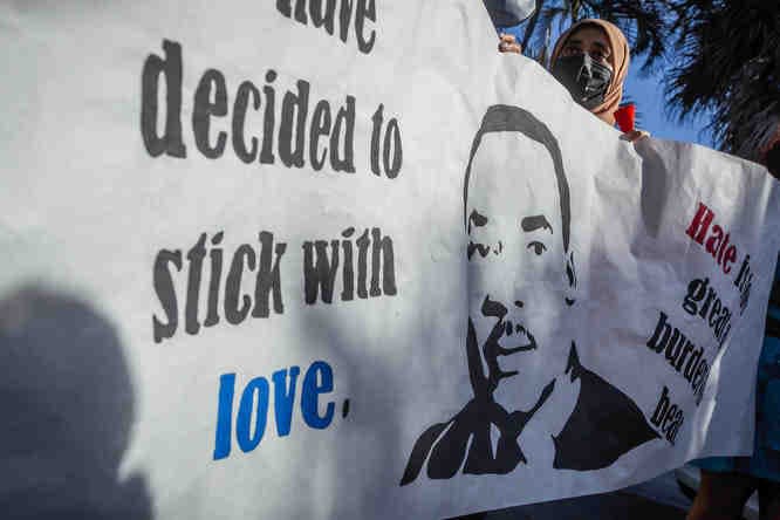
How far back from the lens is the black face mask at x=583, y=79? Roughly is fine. Approximately 6 feet.
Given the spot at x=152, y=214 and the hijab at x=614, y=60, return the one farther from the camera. The hijab at x=614, y=60.
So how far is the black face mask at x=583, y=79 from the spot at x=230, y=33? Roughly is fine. Approximately 4 feet.
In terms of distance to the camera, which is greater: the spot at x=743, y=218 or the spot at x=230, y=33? The spot at x=743, y=218.
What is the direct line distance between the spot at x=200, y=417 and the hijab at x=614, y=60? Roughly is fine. Approximately 5 feet.
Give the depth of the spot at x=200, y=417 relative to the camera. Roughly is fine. Approximately 3 feet.
